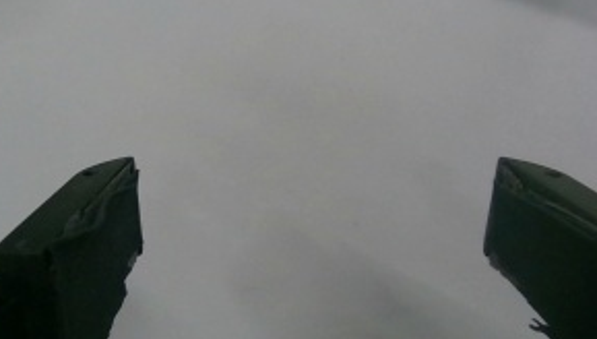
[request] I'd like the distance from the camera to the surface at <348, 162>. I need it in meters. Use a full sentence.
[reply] The surface at <348, 162> sits 0.158 meters from the camera.
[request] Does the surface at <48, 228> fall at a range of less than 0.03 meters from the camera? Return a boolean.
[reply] False
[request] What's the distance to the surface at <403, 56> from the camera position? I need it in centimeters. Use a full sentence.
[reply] Looking through the camera, the surface at <403, 56> is about 18.5 centimeters away.
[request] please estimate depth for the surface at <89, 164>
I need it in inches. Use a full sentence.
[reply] The surface at <89, 164> sits 6.0 inches from the camera.
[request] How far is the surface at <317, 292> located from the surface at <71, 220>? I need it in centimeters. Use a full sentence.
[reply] Going straight from the surface at <317, 292> to the surface at <71, 220> covers 8.3 centimeters.
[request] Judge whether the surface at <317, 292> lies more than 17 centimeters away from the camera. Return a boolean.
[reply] False
